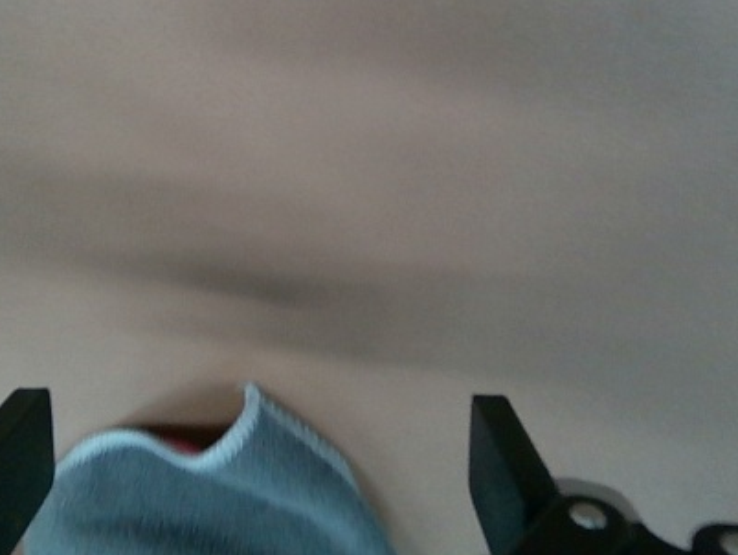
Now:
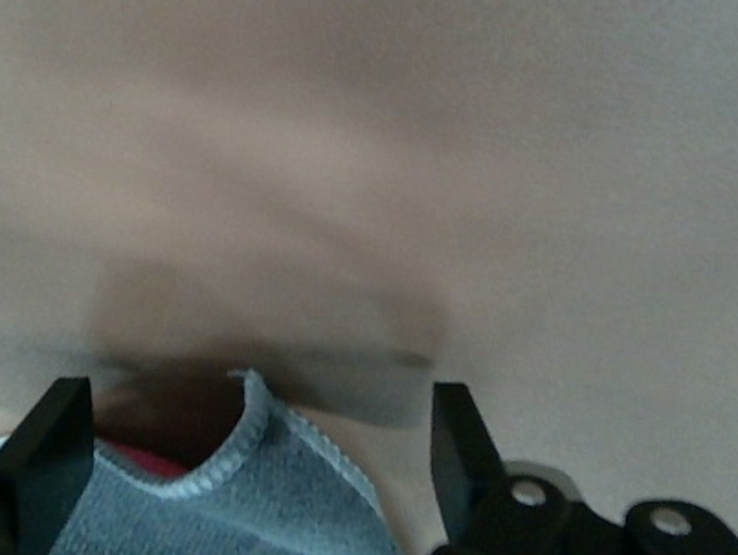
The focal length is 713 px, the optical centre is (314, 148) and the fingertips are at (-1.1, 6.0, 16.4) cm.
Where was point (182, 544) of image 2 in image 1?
[214, 508]
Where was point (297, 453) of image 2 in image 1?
[282, 437]
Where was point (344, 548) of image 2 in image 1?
[321, 502]
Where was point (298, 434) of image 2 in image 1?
[284, 425]
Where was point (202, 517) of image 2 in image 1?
[223, 484]
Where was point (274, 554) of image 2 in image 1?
[280, 514]
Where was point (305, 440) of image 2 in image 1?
[289, 429]
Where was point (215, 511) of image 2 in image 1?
[228, 478]
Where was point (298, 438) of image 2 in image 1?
[284, 427]
